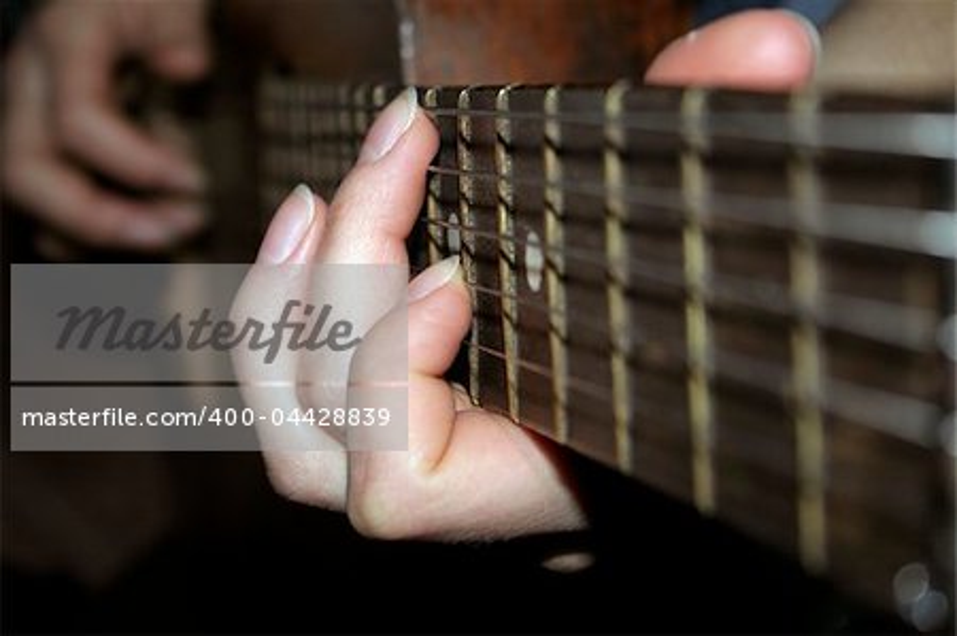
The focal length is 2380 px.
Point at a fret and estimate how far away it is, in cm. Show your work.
Position in the image: (809, 347)
Edges: (800, 96), (813, 568)
Size in the image = √((813 − 800)² + (568 − 96)²) = 472 px
Real size ≈ 4.7 cm
Depth = focal length × real size ÷ size in the image = 2380 × 4.7 ÷ 472 = 23.7 cm
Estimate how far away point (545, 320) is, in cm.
28.7
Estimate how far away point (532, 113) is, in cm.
28.4
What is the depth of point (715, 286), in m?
0.248
